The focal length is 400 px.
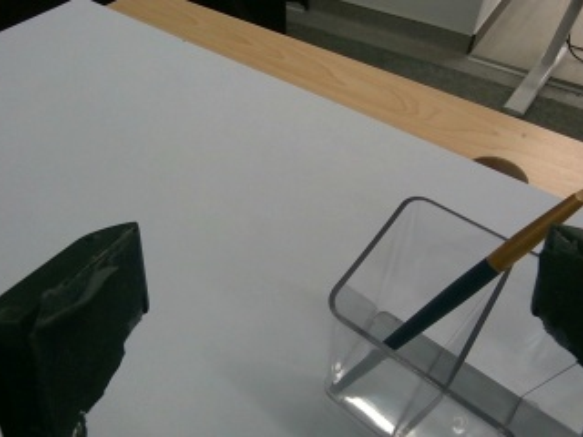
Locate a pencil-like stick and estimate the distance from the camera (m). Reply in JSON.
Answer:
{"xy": [452, 297], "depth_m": 0.147}

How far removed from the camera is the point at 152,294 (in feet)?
0.81

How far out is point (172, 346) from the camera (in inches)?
8.90

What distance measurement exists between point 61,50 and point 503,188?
1.517 ft

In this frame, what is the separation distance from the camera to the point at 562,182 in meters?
0.31

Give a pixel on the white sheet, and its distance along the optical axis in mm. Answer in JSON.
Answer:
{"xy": [186, 164], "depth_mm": 316}

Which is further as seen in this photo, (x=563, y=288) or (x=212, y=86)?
(x=212, y=86)

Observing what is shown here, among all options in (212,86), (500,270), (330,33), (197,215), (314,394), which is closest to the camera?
(500,270)

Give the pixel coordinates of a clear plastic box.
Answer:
[359,337]

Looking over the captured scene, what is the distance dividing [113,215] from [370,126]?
21.4cm

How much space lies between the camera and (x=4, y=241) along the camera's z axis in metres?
0.28

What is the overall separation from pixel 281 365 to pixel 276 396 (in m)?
0.02

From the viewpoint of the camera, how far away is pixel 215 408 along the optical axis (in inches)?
8.06

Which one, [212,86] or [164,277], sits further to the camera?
[212,86]

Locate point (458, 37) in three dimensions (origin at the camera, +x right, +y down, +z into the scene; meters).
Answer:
(0.637, -0.693, 1.490)

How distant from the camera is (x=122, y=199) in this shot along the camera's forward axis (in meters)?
0.30

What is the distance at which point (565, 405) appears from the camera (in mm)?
192

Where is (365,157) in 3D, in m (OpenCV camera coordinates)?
(0.058, -0.048, 0.311)

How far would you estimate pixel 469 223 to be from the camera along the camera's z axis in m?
0.14

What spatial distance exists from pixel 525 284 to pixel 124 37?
0.46 m
